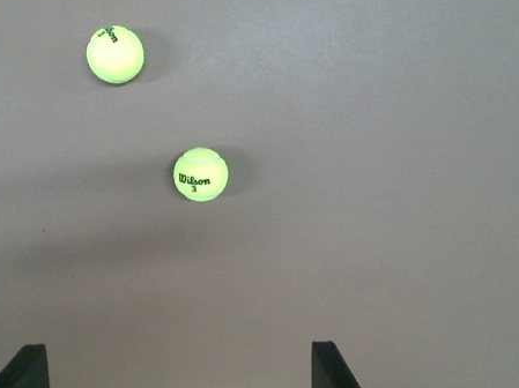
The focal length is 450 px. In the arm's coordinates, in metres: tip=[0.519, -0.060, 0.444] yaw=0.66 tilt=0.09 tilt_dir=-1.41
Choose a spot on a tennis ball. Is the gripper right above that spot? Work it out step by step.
Tennis ball: at (116, 56)
Going straight down, the gripper lands at: (211, 173)
Error right in the image ≈ -0.107 m
Error up in the image ≈ 0.140 m
Image right, in the arm's axes = (cos(yaw), sin(yaw)) = (cos(0.66), sin(0.66)) = (0.790, 0.613)
Image up, in the arm's axes = (-sin(yaw), cos(yaw)) = (-0.613, 0.790)
Move = error right × image right + error up × image up = -0.107 × (0.790, 0.613) + 0.140 × (-0.613, 0.790) = (-0.170, 0.045) m
Goal = tip + move = (0.519, -0.060) + (-0.170, 0.045) = (0.349, -0.015) m
Length of the move = √((-0.170)² + 0.045²) = 0.176 m
Lined up (within 0.02 m)? 0.176 ≥ 0.02, so no
